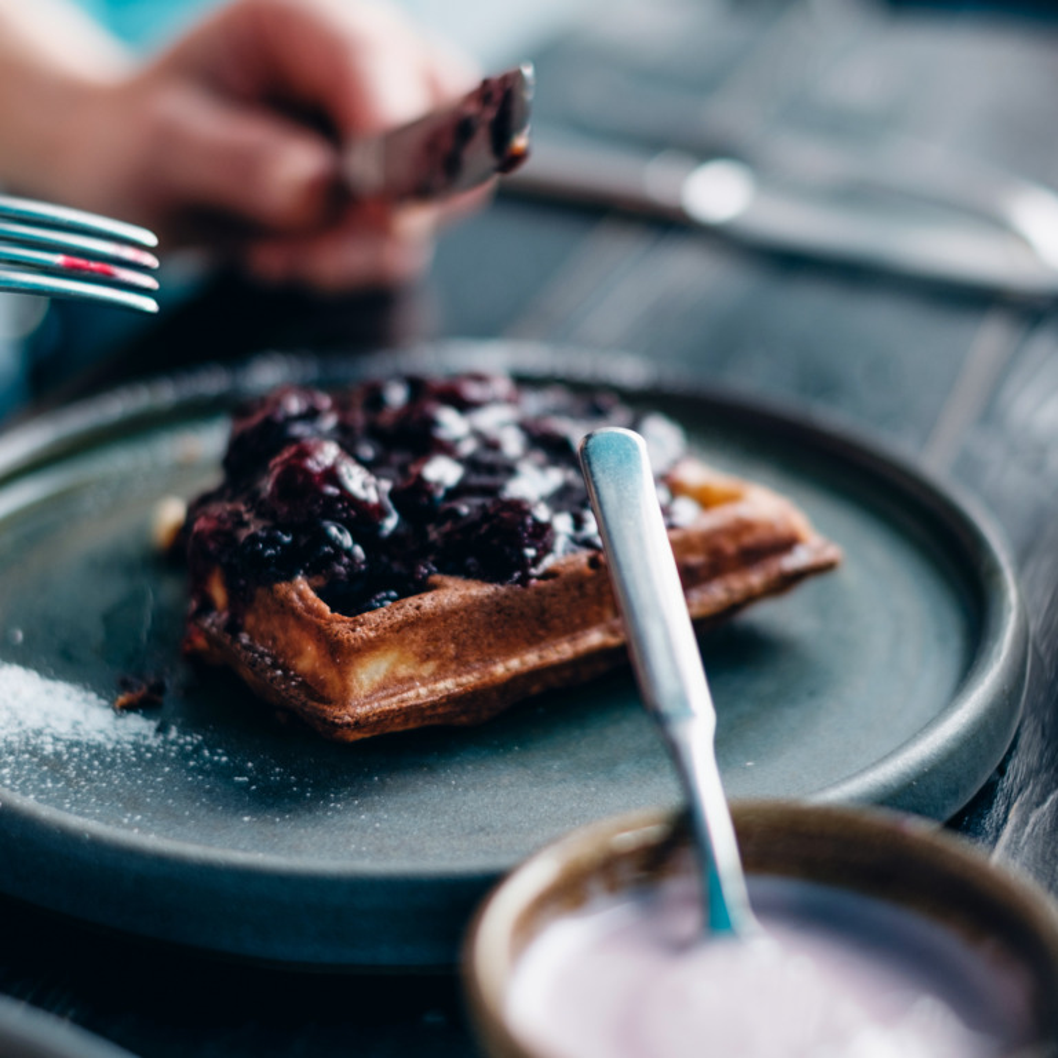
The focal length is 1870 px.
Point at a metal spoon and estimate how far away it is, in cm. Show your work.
Location: (667, 655)
Endpoints: (609, 427), (737, 931)
Size in the image = √((737 - 609)² + (931 - 427)²) = 520 px
Real size ≈ 8.3 cm
Depth = focal length · real size / size in the image = 1870 · 8.3 / 520 = 29.8 cm
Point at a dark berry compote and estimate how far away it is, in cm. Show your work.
Location: (407, 486)
Endpoints: (188, 524), (679, 441)
Size in the image = √((679 - 188)² + (524 - 441)²) = 498 px
Real size ≈ 9.9 cm
Depth = focal length · real size / size in the image = 1870 · 9.9 / 498 = 37.2 cm
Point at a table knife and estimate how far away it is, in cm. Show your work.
Location: (448, 145)
Endpoints: (349, 189), (531, 105)
Size in the image = √((531 - 349)² + (189 - 105)²) = 200 px
Real size ≈ 4.6 cm
Depth = focal length · real size / size in the image = 1870 · 4.6 / 200 = 43.0 cm
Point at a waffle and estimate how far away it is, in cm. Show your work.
Location: (489, 619)
Endpoints: (192, 652), (825, 542)
Size in the image = √((825 - 192)² + (652 - 542)²) = 642 px
Real size ≈ 12.5 cm
Depth = focal length · real size / size in the image = 1870 · 12.5 / 642 = 36.4 cm
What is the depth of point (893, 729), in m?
0.347
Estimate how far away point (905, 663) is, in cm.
36.9
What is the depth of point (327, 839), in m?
0.321
